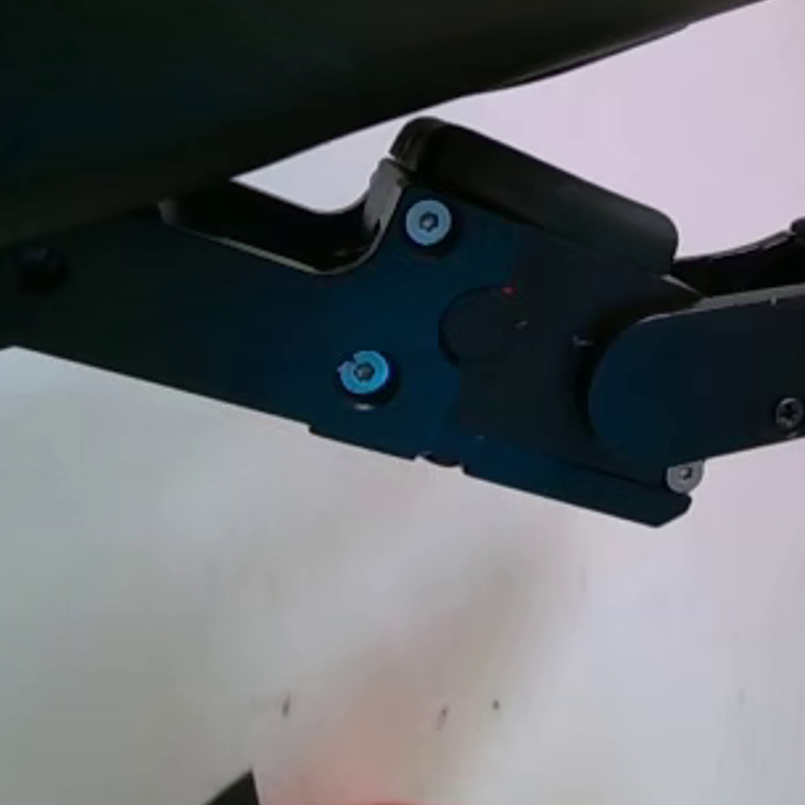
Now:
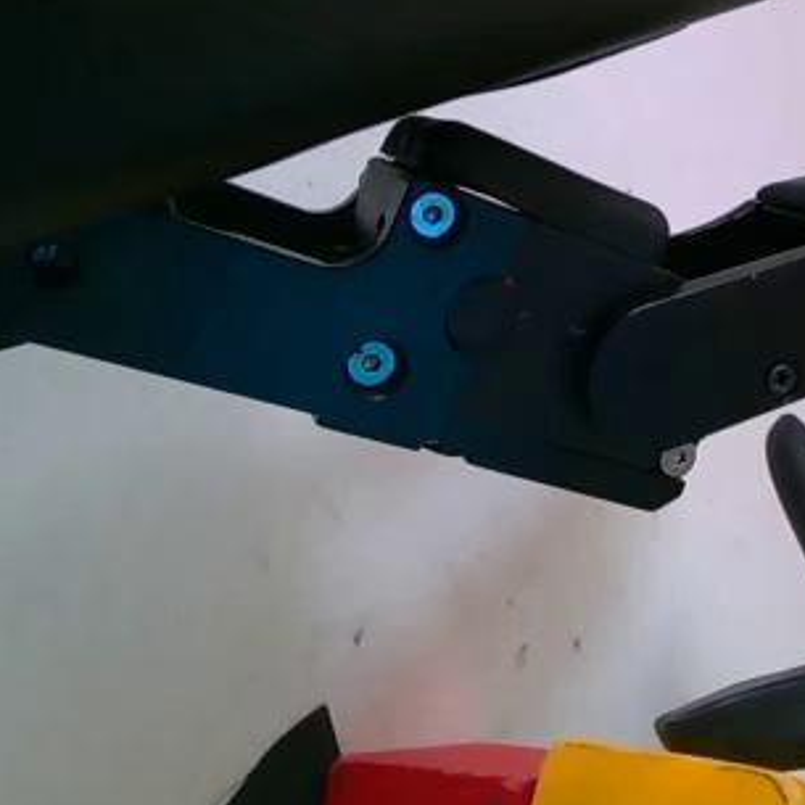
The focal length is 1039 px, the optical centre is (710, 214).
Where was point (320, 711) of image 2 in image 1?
[246, 777]
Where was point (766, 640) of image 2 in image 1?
[686, 696]
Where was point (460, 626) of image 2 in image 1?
[386, 691]
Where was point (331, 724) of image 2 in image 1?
[255, 789]
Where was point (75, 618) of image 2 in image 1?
[21, 694]
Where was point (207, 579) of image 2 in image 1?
[148, 653]
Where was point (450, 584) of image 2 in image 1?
[379, 651]
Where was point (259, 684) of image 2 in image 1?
[190, 751]
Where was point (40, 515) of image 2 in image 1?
out of view
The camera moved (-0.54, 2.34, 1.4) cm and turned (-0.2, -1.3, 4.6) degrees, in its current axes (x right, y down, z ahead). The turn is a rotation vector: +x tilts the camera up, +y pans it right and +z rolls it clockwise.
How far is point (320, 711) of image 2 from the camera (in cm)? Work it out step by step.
Same point in image 1: (246, 777)
Lens distortion: small
Without the rotation = (246, 777) rotated by (0.2, 1.3, -4.6) degrees = (321, 801)
Parallax in y = 801 - 711 = 90 px
Pixels from centre = 801 - 214 = 587 px
Depth = (focal length × move down - pixels from centre × move ahead) / parallax = (1039 × 2.34 - 587 × 1.4) / 90 = (2431.26 - 821.8) / 90 = 1609.46 / 90 = 17.9 cm
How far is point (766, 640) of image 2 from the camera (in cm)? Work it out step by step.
Same point in image 1: (686, 696)
Lens distortion: small
Without the rotation = (686, 696) rotated by (0.2, 1.3, -4.6) degrees = (748, 691)
Parallax in y = 691 - 640 = 51 px
Pixels from centre = 691 - 214 = 477 px
Depth = (focal length × move down - pixels from centre × move ahead) / parallax = (1039 × 2.34 - 477 × 1.4) / 51 = (2431.26 - 667.8) / 51 = 1763.46 / 51 = 34.6 cm
